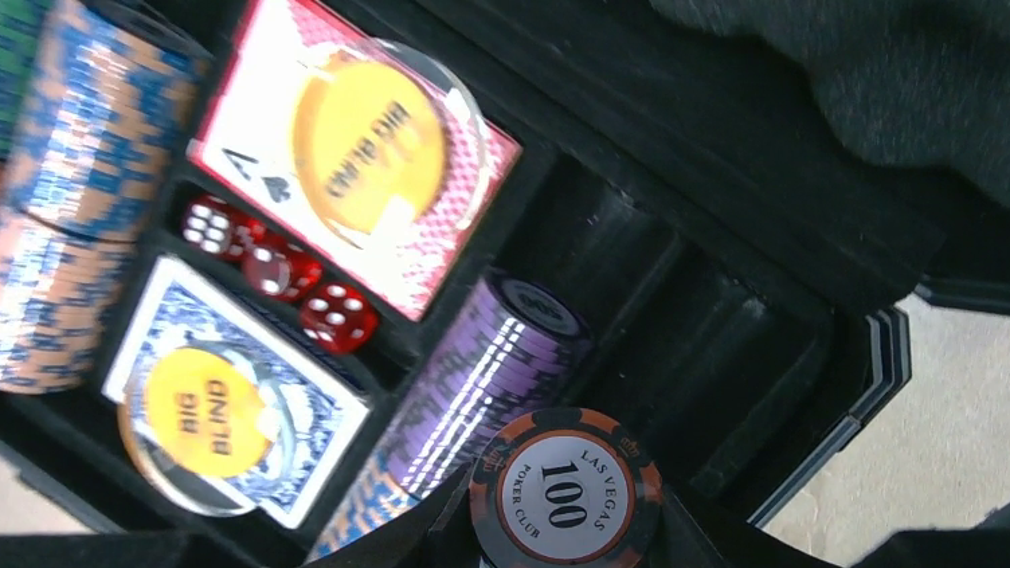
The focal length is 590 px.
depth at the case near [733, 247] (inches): 6
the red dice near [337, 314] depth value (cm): 19
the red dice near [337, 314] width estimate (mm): 23
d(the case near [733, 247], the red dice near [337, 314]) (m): 0.13
